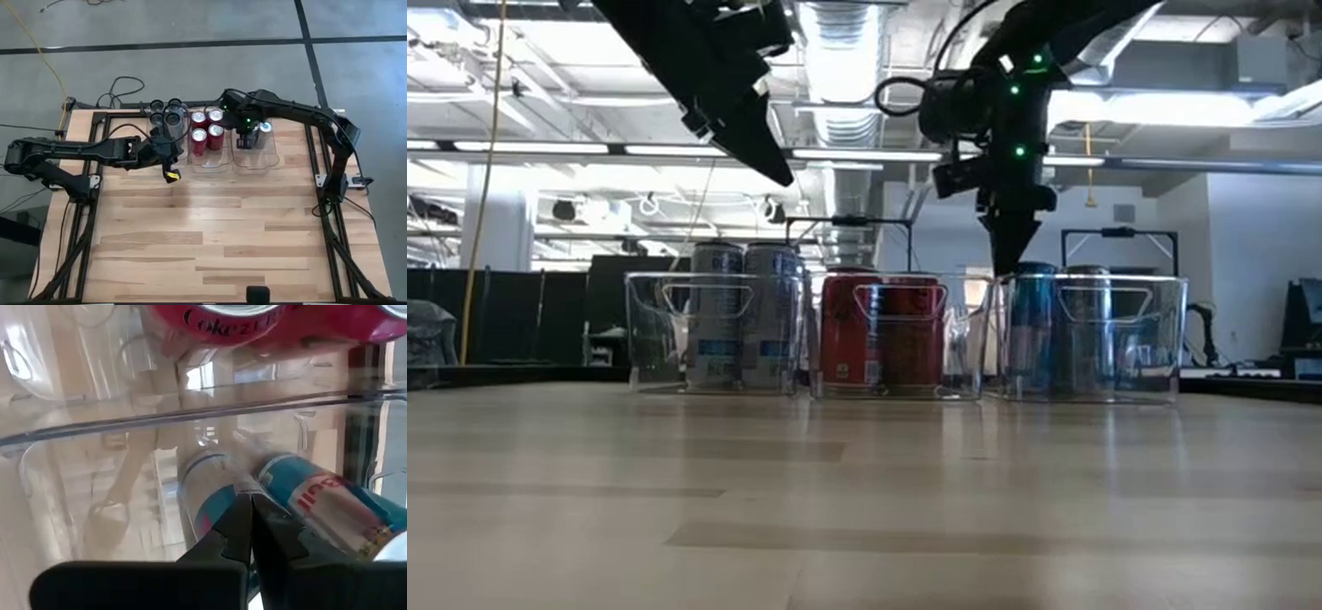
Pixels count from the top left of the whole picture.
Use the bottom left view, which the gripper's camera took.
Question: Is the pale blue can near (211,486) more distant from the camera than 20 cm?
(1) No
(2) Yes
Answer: 1

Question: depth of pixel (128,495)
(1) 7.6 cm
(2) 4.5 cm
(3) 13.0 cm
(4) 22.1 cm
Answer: 4

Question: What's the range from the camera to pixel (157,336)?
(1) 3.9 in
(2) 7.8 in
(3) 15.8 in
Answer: 2

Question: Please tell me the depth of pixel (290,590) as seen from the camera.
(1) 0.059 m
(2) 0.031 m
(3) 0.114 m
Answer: 1

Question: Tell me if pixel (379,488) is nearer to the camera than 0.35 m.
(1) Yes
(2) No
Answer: 1

